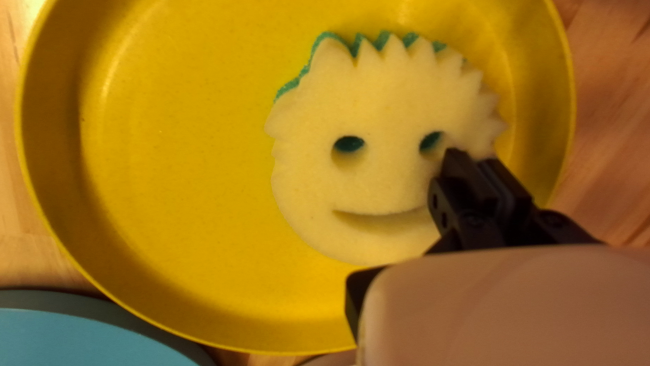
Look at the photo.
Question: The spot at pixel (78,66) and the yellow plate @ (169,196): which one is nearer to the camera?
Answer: spot at pixel (78,66)

